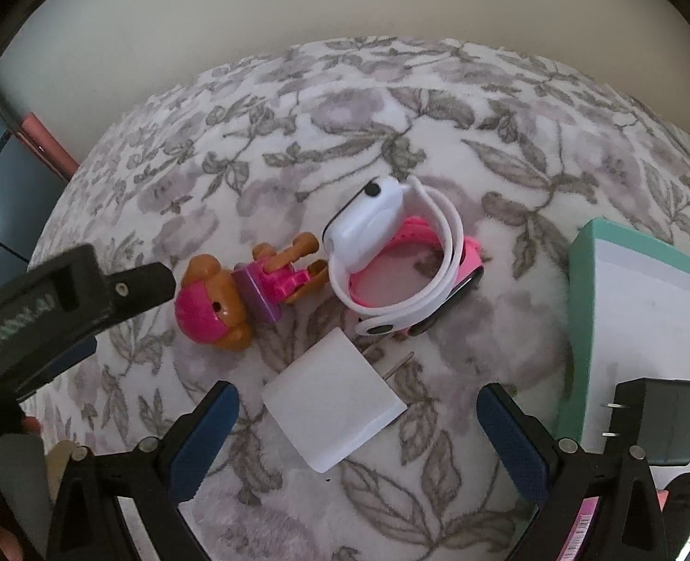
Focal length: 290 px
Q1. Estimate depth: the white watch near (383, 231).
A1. 11.4 centimeters.

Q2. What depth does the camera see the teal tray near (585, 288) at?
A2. 8.9 centimeters.

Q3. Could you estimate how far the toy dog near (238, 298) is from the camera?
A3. 12.5 centimeters.

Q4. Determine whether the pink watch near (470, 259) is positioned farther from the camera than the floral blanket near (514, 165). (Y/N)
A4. N.

